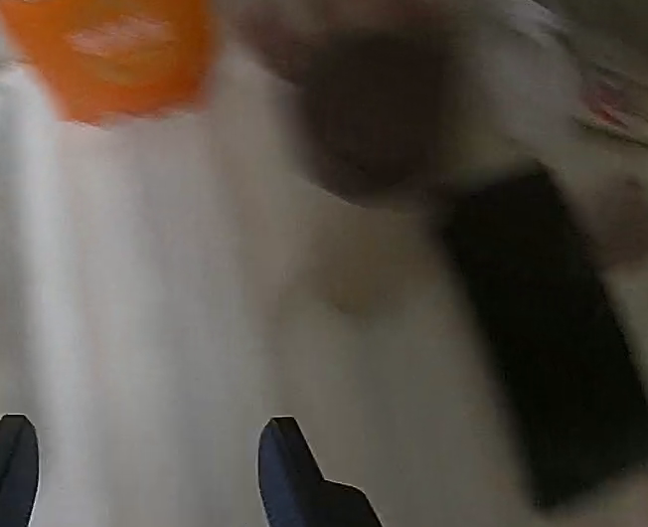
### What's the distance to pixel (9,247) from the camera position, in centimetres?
29.8 centimetres.

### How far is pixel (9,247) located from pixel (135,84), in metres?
0.113 metres.

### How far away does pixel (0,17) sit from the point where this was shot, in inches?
9.8 inches.

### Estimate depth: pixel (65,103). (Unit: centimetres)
31.5 centimetres.

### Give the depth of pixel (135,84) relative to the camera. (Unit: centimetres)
30.9 centimetres.

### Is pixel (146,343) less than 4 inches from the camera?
No.

